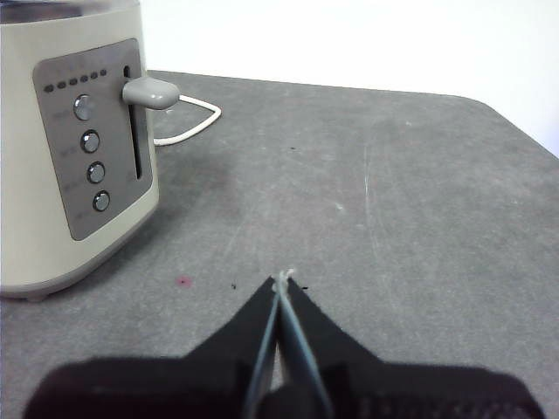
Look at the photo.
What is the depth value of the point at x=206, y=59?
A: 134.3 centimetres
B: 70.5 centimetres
B
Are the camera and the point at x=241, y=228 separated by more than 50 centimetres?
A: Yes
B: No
B
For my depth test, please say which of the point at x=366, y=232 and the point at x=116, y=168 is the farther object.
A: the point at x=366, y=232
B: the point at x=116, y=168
A
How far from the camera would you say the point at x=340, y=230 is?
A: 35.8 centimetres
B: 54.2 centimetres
A
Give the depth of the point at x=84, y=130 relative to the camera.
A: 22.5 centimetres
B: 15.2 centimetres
A
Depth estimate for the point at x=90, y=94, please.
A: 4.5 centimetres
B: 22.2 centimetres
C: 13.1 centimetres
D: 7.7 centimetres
B
